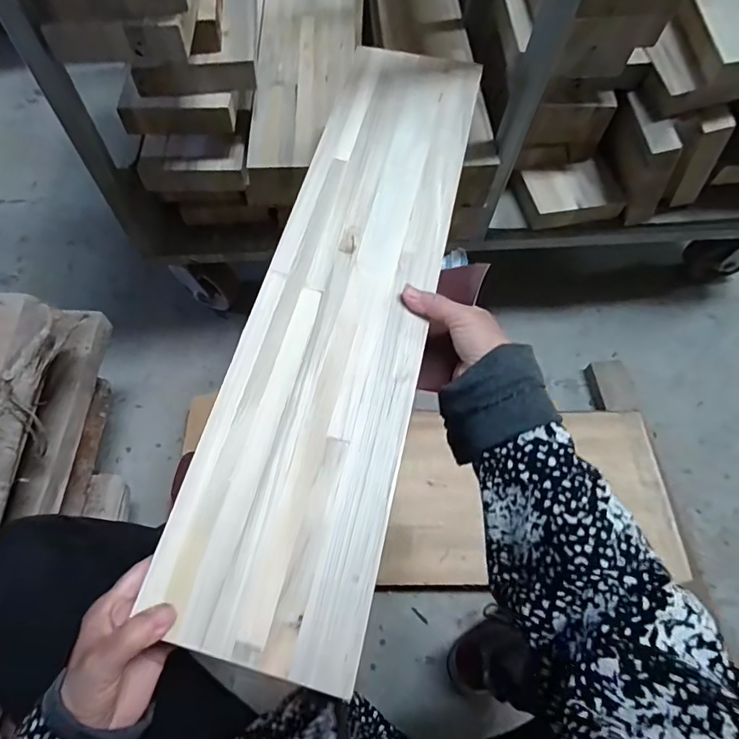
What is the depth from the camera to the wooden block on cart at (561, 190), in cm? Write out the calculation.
Opposite edges: (517, 202), (617, 185)
Actual size parallel to the image plane ≈ 17.2 cm
Apparent size = √((617 - 517)² + (202 - 185)²) = 101 px
Focal length ≈ 470 px
Depth = focal length · actual size / apparent size = 470 · 17.2 / 101 = 80.0 cm
